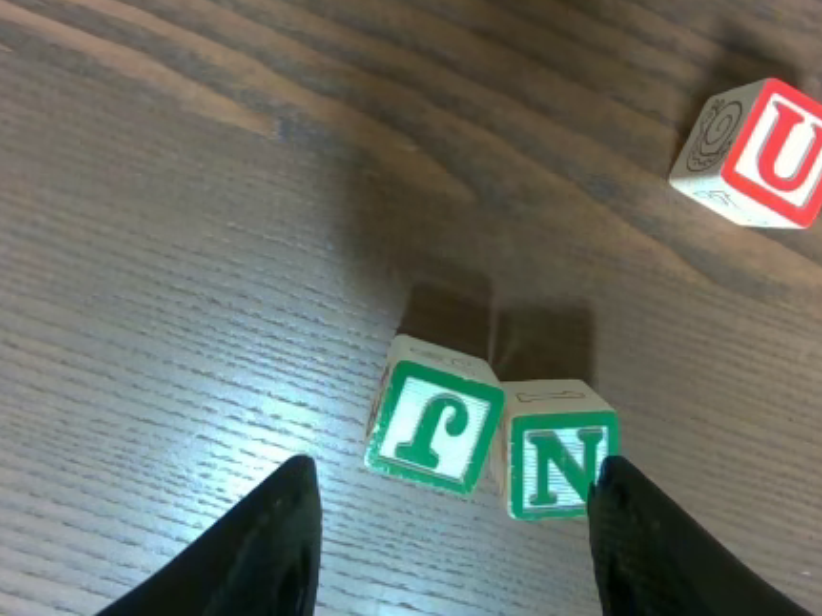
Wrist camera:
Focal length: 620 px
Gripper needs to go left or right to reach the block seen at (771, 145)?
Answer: Right.
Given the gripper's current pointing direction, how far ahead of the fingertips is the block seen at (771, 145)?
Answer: Approximately 3.5 inches.
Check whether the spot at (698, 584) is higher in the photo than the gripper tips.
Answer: No.
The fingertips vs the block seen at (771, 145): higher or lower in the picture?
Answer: Lower.
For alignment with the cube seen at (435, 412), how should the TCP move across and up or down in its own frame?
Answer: 0.1 inches to the left, then 1.1 inches down.
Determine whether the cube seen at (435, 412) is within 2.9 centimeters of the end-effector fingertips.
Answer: No.
